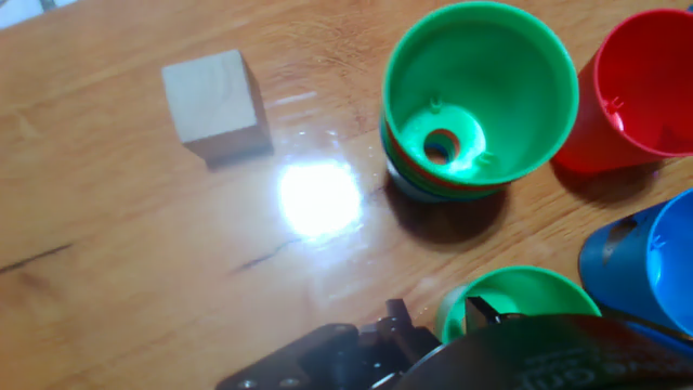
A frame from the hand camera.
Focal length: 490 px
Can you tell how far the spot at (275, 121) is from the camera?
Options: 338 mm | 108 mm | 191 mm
338 mm
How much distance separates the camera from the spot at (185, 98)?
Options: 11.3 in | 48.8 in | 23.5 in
11.3 in
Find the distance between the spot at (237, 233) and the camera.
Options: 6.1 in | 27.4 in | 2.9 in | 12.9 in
12.9 in
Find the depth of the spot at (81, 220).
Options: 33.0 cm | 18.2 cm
33.0 cm
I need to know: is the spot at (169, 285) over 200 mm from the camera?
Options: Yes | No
Yes
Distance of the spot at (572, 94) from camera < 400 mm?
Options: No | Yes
Yes
